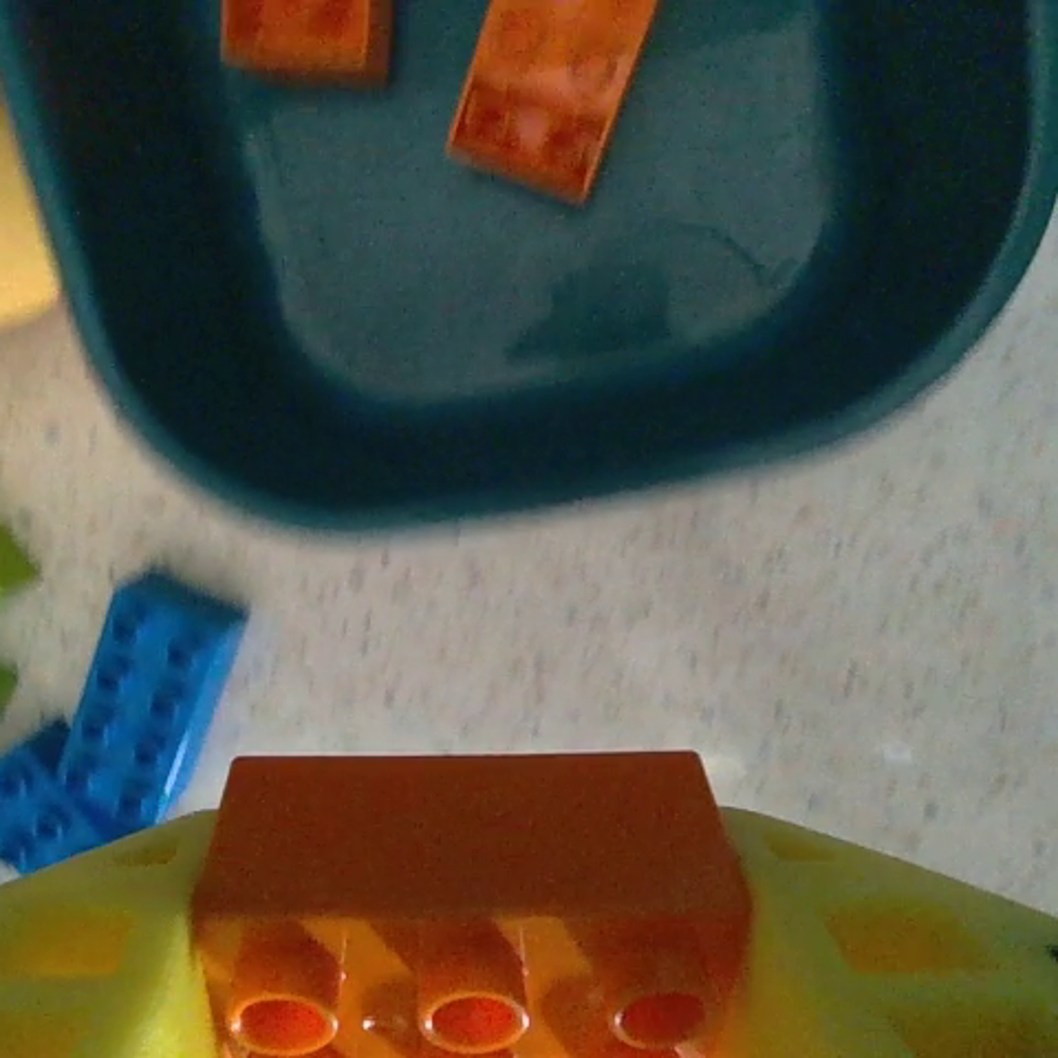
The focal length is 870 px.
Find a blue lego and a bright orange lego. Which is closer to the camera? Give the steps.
Blue lego: at (166, 649), depth ≈ 22.0 cm
Bright orange lego: at (294, 38), depth ≈ 18.5 cm
Compare the depths: 18.5 < 22.0
Closer to the camera: bright orange lego
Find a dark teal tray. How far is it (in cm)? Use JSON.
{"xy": [353, 329], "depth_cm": 21.0}
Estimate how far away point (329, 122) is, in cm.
19.9
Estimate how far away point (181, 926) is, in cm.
6.9
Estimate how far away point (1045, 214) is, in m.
0.128
